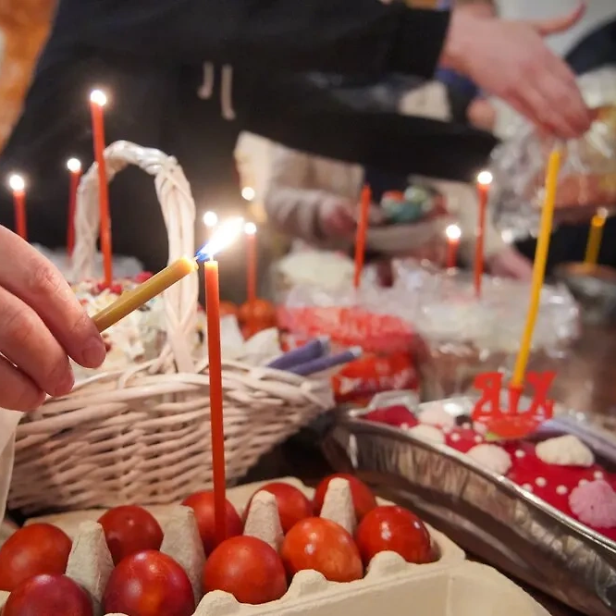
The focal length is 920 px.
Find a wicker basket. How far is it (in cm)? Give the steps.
Position in the image: (154, 394)
Endpoints: (126, 502), (176, 161)
Apparent span = √((176 − 126)² + (502 − 161)²) = 345 px
True span ≈ 22.4 cm
Depth = focal length × true span / apparent span = 920 × 22.4 / 345 = 59.7 cm
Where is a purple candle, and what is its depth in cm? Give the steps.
Position in the image: (326, 362)
Endpoints: (289, 371), (363, 351)
Apparent span = √((363 − 289)² + (371 − 351)²) = 77 px
True span ≈ 5.4 cm
Depth = focal length × true span / apparent span = 920 × 5.4 / 77 = 64.5 cm
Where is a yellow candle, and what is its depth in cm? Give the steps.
Position in the image: (538, 265)
Endpoints: (518, 388), (557, 147)
Apparent span = √((557 − 518)² + (388 − 147)²) = 244 px
True span ≈ 16.9 cm
Depth = focal length × true span / apparent span = 920 × 16.9 / 244 = 63.7 cm
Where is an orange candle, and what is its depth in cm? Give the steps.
Position in the image: (215, 392)
Endpoints: (209, 262), (220, 542)
Apparent span = √((220 − 209)² + (542 − 262)²) = 280 px
True span ≈ 15.6 cm
Depth = focal length × true span / apparent span = 920 × 15.6 / 280 = 51.3 cm
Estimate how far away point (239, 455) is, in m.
0.638
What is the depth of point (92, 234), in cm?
71.6
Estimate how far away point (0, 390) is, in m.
0.426
